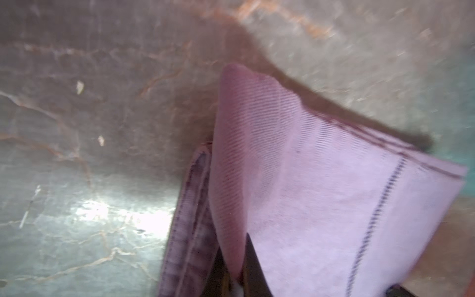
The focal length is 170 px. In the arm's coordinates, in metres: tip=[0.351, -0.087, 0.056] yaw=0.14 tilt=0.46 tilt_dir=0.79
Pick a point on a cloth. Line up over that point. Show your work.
Cloth: pixel (337, 197)
Where the gripper would land: (216, 203)
Gap right in the picture ≈ 0.103 m
Gap up in the picture ≈ -0.001 m
Picture right, in the arm's axes = (cos(yaw), sin(yaw)) = (cos(0.14), sin(0.14)) = (0.990, 0.140)
Picture up, in the arm's axes = (-sin(yaw), cos(yaw)) = (-0.140, 0.990)
Move = gap right × picture right + gap up × picture up = 0.103 × (0.990, 0.140) + (-0.001) × (-0.140, 0.990) = (0.102, 0.013) m
Goal = tip + move = (0.351, -0.087) + (0.102, 0.013) = (0.453, -0.074) m
Length of the move = √(0.102² + 0.013²) = 0.103 m
Lined up before moving (within 0.02 m)? 0.103 ≥ 0.02, so no
